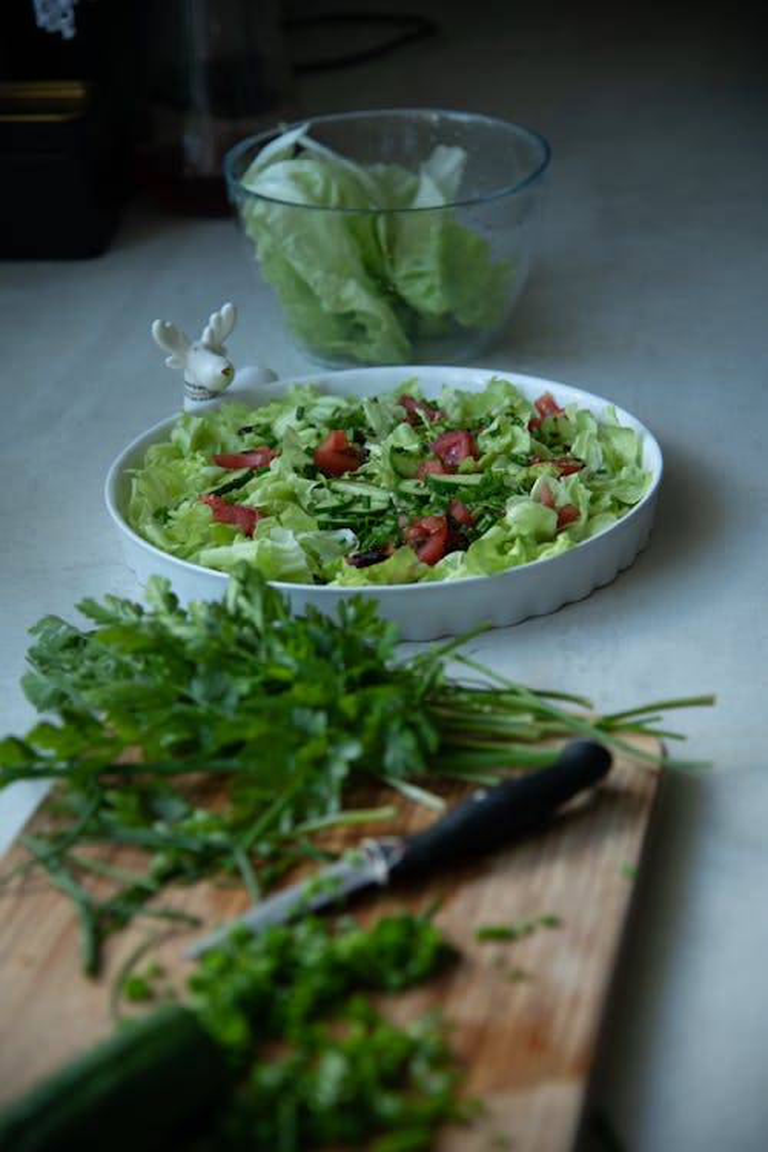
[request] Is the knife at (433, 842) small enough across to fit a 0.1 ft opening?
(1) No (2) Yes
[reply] 2
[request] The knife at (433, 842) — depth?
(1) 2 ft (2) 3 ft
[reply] 2
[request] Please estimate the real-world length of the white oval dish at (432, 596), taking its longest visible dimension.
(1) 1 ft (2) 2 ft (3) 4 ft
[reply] 1
